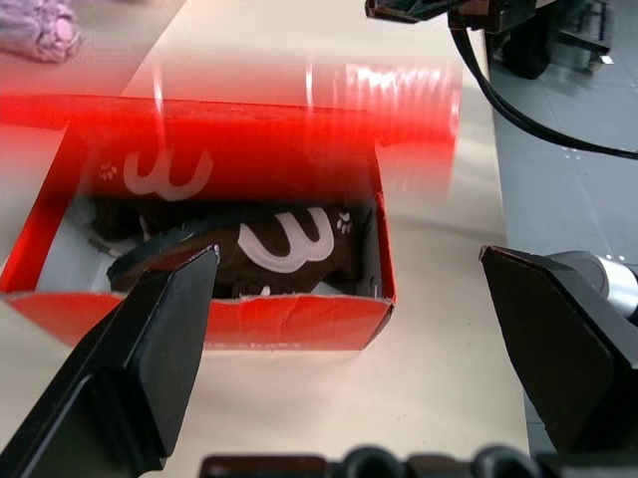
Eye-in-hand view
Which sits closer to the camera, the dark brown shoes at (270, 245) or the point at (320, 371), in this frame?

That would be the dark brown shoes at (270, 245).

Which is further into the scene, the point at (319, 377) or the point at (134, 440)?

It's the point at (319, 377).

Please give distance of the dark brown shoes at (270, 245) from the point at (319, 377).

Close to 0.095 m.

